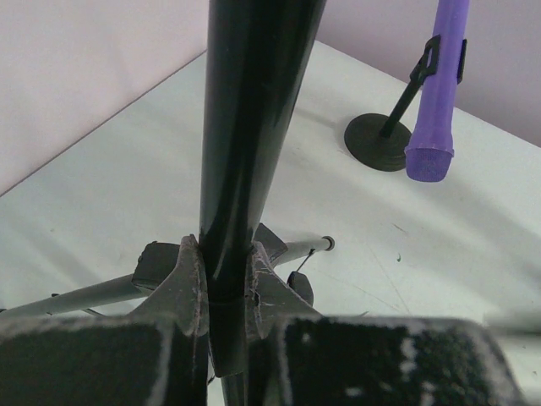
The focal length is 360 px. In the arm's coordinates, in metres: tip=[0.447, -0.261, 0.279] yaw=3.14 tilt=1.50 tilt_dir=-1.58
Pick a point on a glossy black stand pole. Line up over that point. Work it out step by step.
Glossy black stand pole: pixel (249, 127)
Spot straight below the gripper: (211, 373)
Offset right in the picture ≈ -0.003 m
Offset up in the picture ≈ -0.020 m (measured parallel to the ground, though from here the point appears above the landing spot)
Picture right, in the arm's axes = (cos(yaw), sin(yaw)) = (cos(3.14), sin(3.14)) = (-1.000, 0.002)
Picture up, in the arm's axes = (-sin(yaw), cos(yaw)) = (-0.002, -1.000)
Move = offset right * picture right + offset up * picture up = -0.003 * (-1.000, 0.002) + (-0.020) * (-0.002, -1.000) = (0.003, 0.020) m
Target = tip + move = (0.447, -0.261) + (0.003, 0.020) = (0.450, -0.241) m
Length of the move = sqrt(0.003^2 + 0.020^2) = 0.02022 m
Lined up before the move (within 0.02 m)? 0.02022 >= 0.02, so no
